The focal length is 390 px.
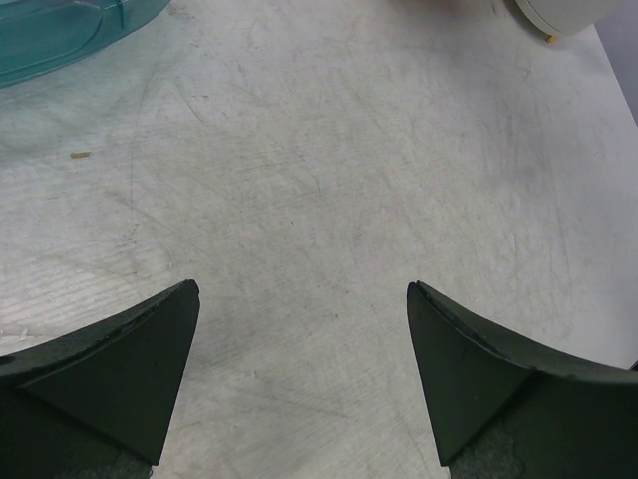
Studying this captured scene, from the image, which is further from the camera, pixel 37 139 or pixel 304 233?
pixel 304 233

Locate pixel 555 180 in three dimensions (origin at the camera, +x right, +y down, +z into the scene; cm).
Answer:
(27.6, -7.4, 44.9)

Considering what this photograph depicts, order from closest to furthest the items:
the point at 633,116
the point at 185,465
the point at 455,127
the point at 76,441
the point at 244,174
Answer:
the point at 76,441, the point at 185,465, the point at 244,174, the point at 455,127, the point at 633,116

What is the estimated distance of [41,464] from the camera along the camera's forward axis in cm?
6.9

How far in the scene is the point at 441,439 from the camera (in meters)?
0.11

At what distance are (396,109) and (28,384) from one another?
0.35 metres

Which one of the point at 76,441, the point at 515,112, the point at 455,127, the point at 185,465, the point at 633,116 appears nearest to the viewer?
the point at 76,441

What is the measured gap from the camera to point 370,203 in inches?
12.60

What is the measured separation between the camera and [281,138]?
0.971 ft

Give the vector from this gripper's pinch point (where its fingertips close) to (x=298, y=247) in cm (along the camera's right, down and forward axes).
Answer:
(-0.8, -1.4, 13.4)

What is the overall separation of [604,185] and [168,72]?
0.53 metres

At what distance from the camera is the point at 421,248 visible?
334mm

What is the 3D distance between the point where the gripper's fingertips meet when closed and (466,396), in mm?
73

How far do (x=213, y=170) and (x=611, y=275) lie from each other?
471 mm

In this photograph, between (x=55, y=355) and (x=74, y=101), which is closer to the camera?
(x=55, y=355)

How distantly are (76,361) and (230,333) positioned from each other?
6.97 inches

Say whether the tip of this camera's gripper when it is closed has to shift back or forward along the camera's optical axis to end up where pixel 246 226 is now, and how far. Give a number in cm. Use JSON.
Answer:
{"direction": "forward", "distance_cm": 11.9}

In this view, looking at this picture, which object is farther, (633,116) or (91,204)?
(633,116)

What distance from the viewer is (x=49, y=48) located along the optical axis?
17.0 centimetres

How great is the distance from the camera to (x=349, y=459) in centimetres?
26.7

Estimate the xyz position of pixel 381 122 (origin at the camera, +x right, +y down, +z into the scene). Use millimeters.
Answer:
(57, -107, 345)

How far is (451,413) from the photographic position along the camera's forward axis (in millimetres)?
102

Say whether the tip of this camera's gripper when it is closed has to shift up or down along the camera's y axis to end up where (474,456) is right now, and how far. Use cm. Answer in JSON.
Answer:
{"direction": "down", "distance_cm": 3.1}

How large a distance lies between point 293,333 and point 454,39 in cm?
35.8

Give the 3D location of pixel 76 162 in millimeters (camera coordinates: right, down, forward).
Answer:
(-142, -48, 229)

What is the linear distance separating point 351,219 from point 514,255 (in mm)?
190

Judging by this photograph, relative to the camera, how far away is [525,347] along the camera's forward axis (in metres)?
0.08
